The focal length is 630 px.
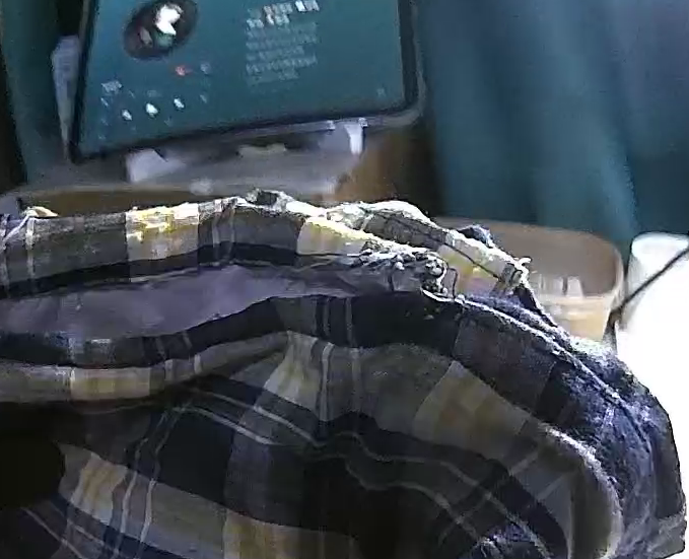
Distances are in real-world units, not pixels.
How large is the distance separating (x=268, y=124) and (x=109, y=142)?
114 millimetres

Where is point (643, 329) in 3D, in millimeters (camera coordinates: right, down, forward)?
(189, 25, 367)

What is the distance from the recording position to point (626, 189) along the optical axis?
39.3cm

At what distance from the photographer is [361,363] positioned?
119 mm

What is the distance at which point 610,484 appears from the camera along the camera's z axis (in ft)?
0.288

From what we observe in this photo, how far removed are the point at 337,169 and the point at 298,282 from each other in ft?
0.761

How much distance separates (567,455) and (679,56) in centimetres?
32.6

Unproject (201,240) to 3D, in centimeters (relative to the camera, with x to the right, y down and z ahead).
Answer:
(-3.2, -1.0, 14.0)

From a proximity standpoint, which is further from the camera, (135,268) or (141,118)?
(141,118)

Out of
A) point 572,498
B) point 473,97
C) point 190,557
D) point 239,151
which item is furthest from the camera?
point 473,97

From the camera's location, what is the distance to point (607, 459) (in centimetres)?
9.1

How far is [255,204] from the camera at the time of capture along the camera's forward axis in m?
0.139

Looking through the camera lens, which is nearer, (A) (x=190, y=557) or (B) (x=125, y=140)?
(A) (x=190, y=557)

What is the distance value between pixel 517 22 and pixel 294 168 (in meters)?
0.173

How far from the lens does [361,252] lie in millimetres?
126

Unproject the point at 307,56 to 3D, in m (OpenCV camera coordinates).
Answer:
(-0.027, -0.150, 0.402)

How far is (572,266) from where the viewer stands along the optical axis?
0.381 meters

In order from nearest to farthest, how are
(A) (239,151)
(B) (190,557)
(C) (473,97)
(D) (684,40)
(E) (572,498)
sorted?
(E) (572,498), (B) (190,557), (D) (684,40), (A) (239,151), (C) (473,97)

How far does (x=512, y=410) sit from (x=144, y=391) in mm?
82

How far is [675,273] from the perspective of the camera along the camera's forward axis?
0.346m

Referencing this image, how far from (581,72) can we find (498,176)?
108 mm

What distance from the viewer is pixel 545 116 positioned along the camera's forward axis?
0.399 meters

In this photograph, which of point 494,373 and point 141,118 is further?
point 141,118
